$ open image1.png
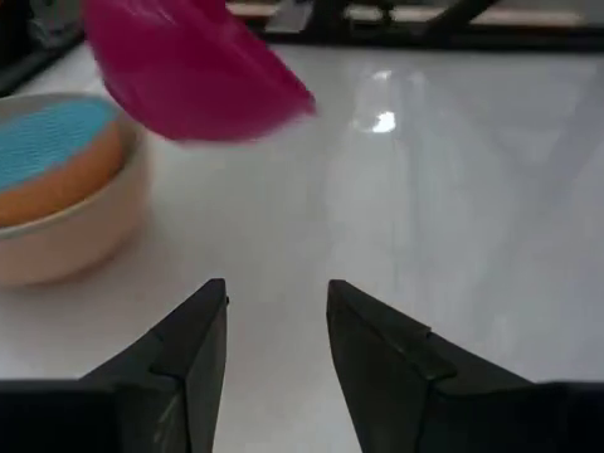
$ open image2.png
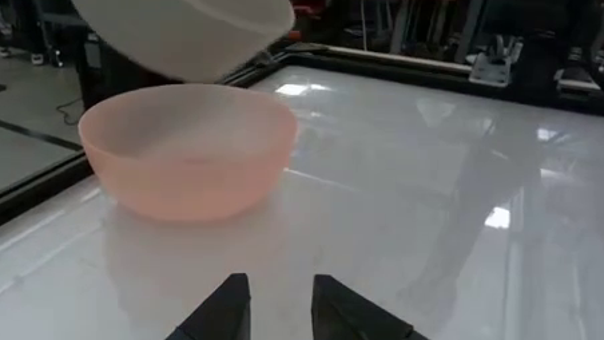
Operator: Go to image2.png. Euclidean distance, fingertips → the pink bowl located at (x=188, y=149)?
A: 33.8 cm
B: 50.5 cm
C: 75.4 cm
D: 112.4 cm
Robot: A
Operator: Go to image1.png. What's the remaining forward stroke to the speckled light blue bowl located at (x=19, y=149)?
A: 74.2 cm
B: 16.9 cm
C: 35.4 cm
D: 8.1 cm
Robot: B
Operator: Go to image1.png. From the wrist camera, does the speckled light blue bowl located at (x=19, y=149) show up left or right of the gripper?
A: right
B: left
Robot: B
